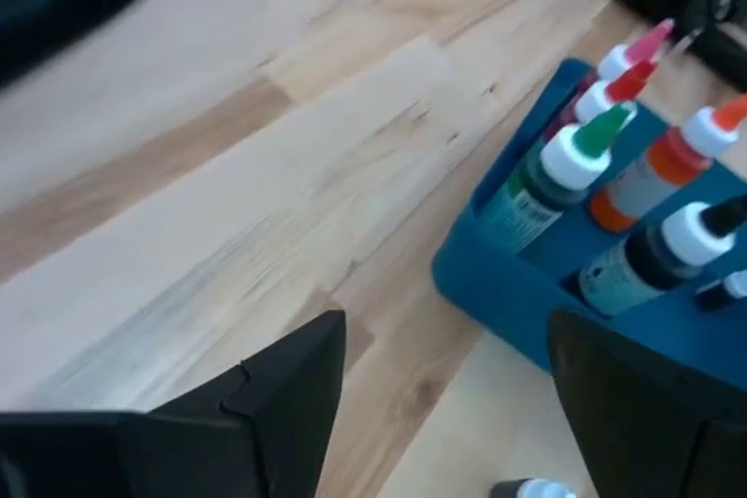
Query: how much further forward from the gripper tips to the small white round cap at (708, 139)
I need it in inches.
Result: I'd say 6.6 inches.
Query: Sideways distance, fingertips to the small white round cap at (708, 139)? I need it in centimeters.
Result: 16.1 centimeters right.
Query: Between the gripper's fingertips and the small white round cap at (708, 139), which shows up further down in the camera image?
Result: In the camera image, the gripper's fingertips appear further down.
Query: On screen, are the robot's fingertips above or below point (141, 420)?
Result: The robot's fingertips appear above point (141, 420) in the shot.
